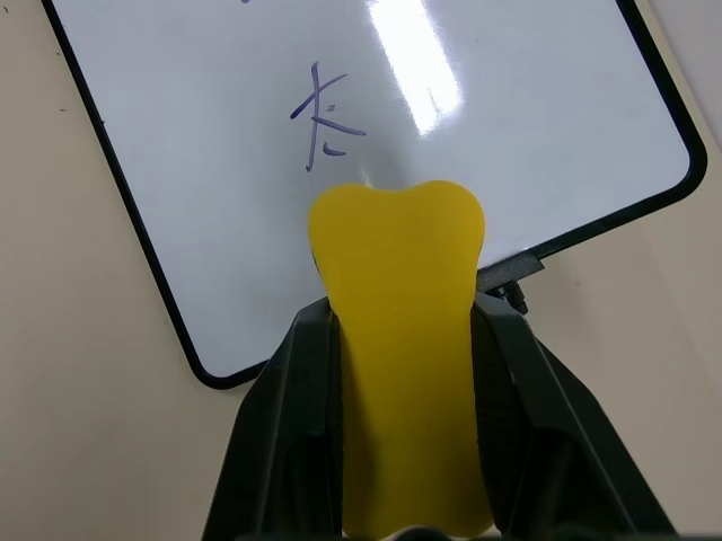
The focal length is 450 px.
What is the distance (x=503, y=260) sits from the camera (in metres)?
0.15

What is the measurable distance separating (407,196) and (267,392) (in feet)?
0.15

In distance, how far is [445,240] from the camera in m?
0.09

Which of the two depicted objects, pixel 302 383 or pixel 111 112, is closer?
pixel 302 383

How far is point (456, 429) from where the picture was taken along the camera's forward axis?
79 mm

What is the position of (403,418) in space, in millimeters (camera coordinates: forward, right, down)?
(80, 9, 27)

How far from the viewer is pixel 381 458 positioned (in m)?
0.08

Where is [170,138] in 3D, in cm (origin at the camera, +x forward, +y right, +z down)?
(17.2, -7.2, -5.1)

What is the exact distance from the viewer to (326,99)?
161 millimetres

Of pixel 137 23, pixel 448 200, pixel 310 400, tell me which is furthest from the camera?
pixel 137 23

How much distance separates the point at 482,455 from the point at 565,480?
1.7 cm

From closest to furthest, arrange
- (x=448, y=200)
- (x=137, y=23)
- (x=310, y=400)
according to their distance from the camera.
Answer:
(x=310, y=400) → (x=448, y=200) → (x=137, y=23)

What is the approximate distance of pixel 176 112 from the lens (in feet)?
0.56

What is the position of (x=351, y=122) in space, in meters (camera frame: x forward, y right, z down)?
(0.160, -0.001, -0.053)

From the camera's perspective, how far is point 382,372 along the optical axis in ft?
0.27

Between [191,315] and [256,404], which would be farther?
[191,315]

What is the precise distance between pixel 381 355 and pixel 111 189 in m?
0.15

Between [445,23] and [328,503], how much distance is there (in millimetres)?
150

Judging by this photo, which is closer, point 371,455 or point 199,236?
point 371,455

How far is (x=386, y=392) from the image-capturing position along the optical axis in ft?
0.27

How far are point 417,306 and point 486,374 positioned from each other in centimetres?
1.7

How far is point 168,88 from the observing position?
170mm

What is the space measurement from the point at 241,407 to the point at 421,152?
11.8 centimetres
